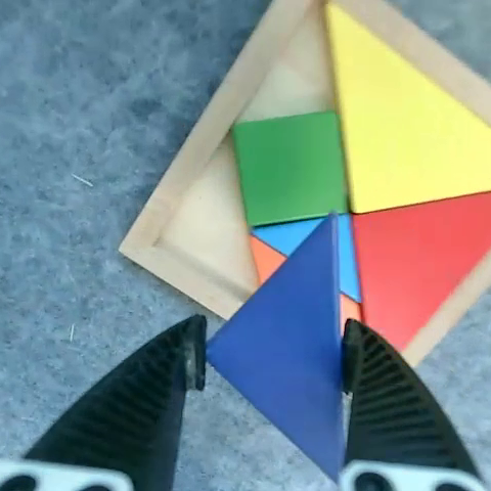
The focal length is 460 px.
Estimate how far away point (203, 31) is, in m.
0.155
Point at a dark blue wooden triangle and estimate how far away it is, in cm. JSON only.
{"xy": [292, 322], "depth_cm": 11.2}
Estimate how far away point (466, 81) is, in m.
0.150
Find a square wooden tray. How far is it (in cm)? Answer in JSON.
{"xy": [203, 219], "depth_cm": 17.1}
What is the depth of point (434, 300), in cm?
17.1
